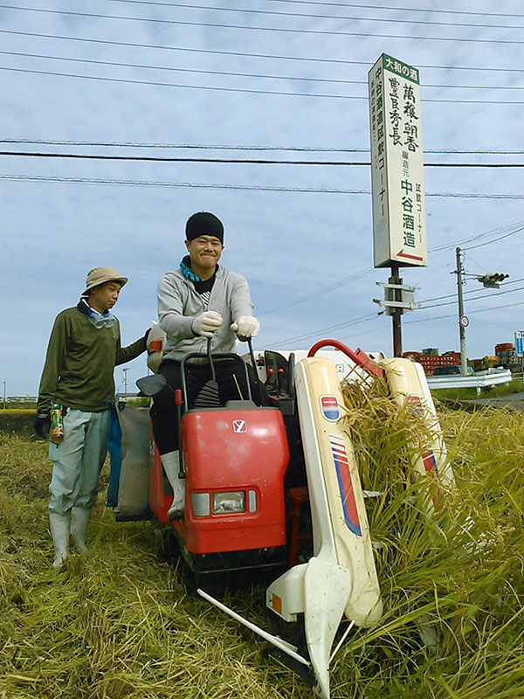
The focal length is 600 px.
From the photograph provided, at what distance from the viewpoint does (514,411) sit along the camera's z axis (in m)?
3.62

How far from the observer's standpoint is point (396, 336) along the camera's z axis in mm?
7844

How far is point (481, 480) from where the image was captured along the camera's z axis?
2.43 m

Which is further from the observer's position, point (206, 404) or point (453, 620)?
point (206, 404)

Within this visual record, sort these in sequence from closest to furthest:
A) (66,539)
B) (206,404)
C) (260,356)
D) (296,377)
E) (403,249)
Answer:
(296,377) → (206,404) → (66,539) → (260,356) → (403,249)

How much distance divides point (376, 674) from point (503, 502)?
0.81 metres

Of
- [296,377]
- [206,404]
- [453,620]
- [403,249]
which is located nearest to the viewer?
[453,620]

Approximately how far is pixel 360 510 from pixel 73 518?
8.12 ft

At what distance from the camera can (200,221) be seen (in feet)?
10.8

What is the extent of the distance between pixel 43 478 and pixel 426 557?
16.2 ft

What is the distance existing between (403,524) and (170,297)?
5.54 feet

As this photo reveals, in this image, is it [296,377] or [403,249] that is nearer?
[296,377]

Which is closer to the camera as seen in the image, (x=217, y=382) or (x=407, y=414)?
(x=407, y=414)

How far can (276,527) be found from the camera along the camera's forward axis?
237 cm

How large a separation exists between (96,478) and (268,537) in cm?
212

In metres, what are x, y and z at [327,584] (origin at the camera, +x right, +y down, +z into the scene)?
(0.22, 0.81, 2.09)

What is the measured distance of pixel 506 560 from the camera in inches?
83.7

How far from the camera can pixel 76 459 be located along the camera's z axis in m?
3.98

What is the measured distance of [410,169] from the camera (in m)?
8.08

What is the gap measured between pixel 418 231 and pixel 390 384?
5.89 m

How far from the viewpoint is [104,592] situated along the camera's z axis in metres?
2.79

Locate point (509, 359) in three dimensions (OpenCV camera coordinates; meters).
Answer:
(11.29, 0.46, 27.53)

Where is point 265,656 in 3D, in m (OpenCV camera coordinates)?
(0.01, 1.19, 2.33)
